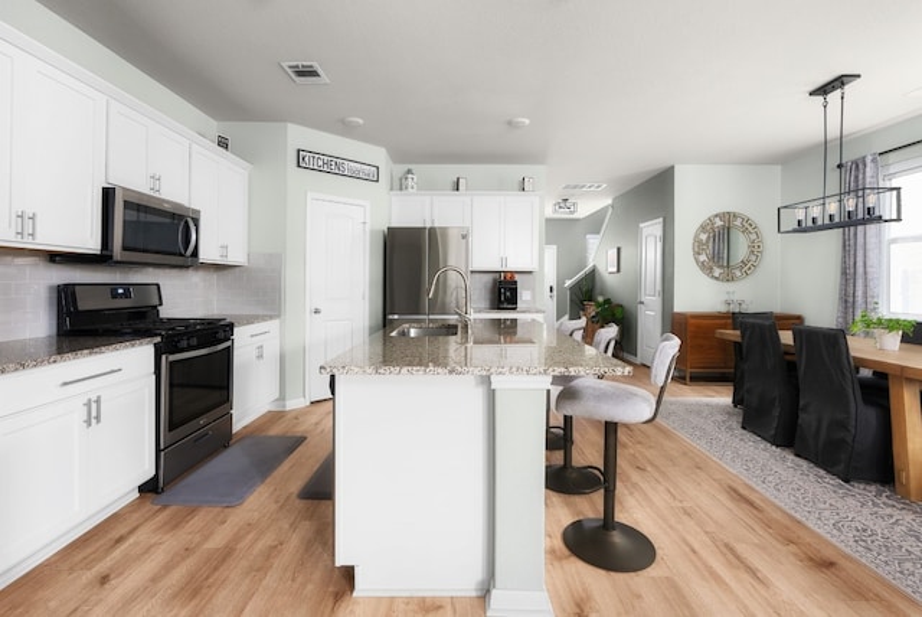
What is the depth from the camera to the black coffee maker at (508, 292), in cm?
546.1
